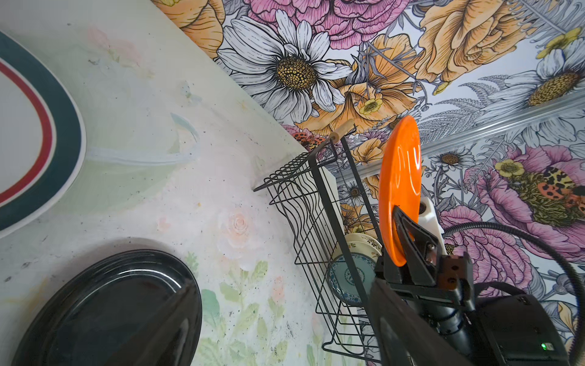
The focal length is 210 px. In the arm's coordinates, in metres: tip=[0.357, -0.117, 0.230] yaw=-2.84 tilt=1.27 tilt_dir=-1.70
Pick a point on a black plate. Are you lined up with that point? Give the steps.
Black plate: at (94, 314)
Where the gripper would land if lowered straight down: (105, 311)
Error right in the image ~ -0.007 m
Error up in the image ~ -0.003 m
Image right, in the arm's axes = (cos(yaw), sin(yaw)) = (cos(-2.84), sin(-2.84)) = (-0.955, -0.297)
Image up, in the arm's axes = (-sin(yaw), cos(yaw)) = (0.297, -0.955)
Move = error right * image right + error up * image up = -0.007 * (-0.955, -0.297) + (-0.003) * (0.297, -0.955) = (0.006, 0.005) m
Target = tip + move = (0.357, -0.117) + (0.006, 0.005) = (0.363, -0.112) m
Distance to move = sqrt(0.006**2 + 0.005**2) = 0.008 m
Lined up (within 0.02 m)? 0.008 < 0.02, so yes
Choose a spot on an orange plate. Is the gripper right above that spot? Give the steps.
Orange plate: at (401, 173)
Where the gripper would land if lowered straight down: (105, 311)
Error right in the image ~ 0.141 m
Error up in the image ~ 0.117 m
Image right, in the arm's axes = (cos(yaw), sin(yaw)) = (cos(-2.84), sin(-2.84)) = (-0.955, -0.297)
Image up, in the arm's axes = (-sin(yaw), cos(yaw)) = (0.297, -0.955)
Move = error right * image right + error up * image up = 0.141 * (-0.955, -0.297) + 0.117 * (0.297, -0.955) = (-0.100, -0.154) m
Target = tip + move = (0.357, -0.117) + (-0.100, -0.154) = (0.257, -0.271) m
Distance to move = sqrt((-0.100)**2 + (-0.154)**2) = 0.184 m
Lined up (within 0.02 m)? 0.184 >= 0.02, so no
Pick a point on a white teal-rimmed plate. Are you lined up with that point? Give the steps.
White teal-rimmed plate: at (41, 122)
Where the gripper would land if lowered straight down: (105, 311)
Error right in the image ~ -0.109 m
Error up in the image ~ 0.128 m
Image right, in the arm's axes = (cos(yaw), sin(yaw)) = (cos(-2.84), sin(-2.84)) = (-0.955, -0.297)
Image up, in the arm's axes = (-sin(yaw), cos(yaw)) = (0.297, -0.955)
Move = error right * image right + error up * image up = -0.109 * (-0.955, -0.297) + 0.128 * (0.297, -0.955) = (0.142, -0.090) m
Target = tip + move = (0.357, -0.117) + (0.142, -0.090) = (0.499, -0.207) m
Distance to move = sqrt(0.142**2 + (-0.090)**2) = 0.168 m
Lined up (within 0.02 m)? 0.168 >= 0.02, so no
